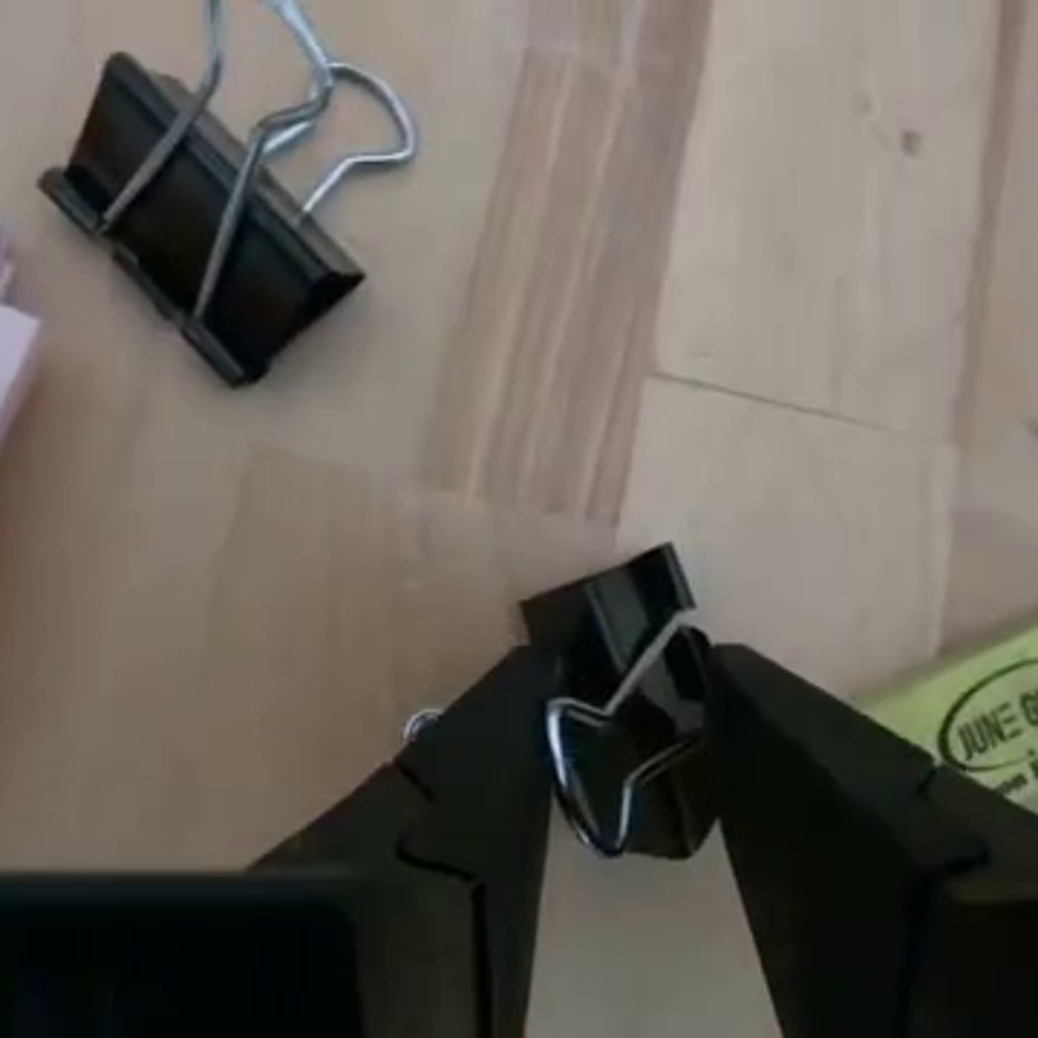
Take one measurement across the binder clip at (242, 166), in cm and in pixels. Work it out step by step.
Physical span ≈ 3.5 cm
Edges: (154, 73), (356, 286)
Apparent span = √((356 − 154)² + (286 − 73)²) = 294 px
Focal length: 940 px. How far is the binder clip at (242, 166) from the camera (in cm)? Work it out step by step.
Distance from the camera = focal length × physical span ÷ apparent span = 940 × 3.5 ÷ 294 = 11.2 cm
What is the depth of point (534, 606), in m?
0.12
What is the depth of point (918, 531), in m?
0.13
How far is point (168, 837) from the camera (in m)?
0.11
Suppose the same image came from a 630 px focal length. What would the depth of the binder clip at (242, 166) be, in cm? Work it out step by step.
Distance from the camera = focal length × physical span ÷ apparent span = 630 × 3.5 ÷ 294 = 7.5 cm
